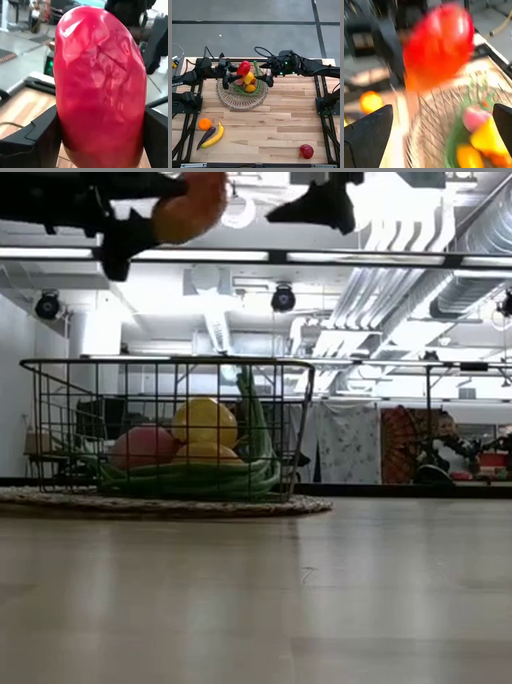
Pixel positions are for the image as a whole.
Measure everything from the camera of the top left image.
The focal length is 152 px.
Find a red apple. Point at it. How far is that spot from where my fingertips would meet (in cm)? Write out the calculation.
Where the fingertips would meet: pixel (103, 111), depth ~ 11.0 cm
Red apple: pixel (99, 84), depth ~ 7.7 cm
Ahead = object depth - fingertip depth = 7.7 - 11.0 = -3.3 cm
Right of the fingertips ~ -0.5 cm
Down from the fingertips ~ -2.0 cm
Total distance = sqrt(ahead**2 + right**2 + down**2) = sqrt((-3.3)**2 + (-0.5)**2 + (-2.0)**2) = 3.9 cm
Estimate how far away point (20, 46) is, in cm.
391.6
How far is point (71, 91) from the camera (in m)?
0.079
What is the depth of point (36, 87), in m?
0.687
